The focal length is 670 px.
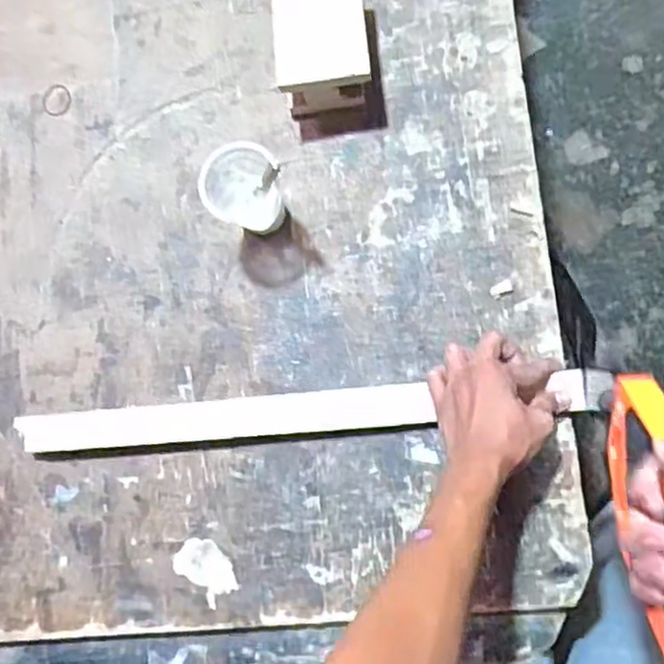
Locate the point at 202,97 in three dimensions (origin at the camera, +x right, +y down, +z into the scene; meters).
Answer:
(-0.134, -0.243, 0.693)

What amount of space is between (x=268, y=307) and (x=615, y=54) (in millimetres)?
1117

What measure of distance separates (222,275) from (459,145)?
26.7cm

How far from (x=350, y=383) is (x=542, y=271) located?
0.209 m

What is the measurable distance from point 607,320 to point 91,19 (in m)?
1.066

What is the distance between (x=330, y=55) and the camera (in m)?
0.609

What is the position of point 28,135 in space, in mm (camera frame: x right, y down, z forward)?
(-322, -209, 710)

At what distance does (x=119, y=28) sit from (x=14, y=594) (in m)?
0.594

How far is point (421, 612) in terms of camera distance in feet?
1.266

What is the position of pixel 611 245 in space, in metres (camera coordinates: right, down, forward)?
(0.565, -0.175, 1.351)

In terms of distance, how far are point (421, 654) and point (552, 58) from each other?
4.376 feet

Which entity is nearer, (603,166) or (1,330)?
(1,330)

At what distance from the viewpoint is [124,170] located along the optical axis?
688 mm

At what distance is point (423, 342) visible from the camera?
2.096ft

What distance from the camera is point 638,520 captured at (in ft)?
1.314

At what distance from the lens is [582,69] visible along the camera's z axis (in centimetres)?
138.7

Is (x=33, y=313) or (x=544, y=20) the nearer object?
(x=33, y=313)

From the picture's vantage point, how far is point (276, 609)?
2.068 ft

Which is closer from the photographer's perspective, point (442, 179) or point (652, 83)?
point (442, 179)

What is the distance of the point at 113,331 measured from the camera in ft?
2.232

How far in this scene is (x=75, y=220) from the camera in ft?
2.262
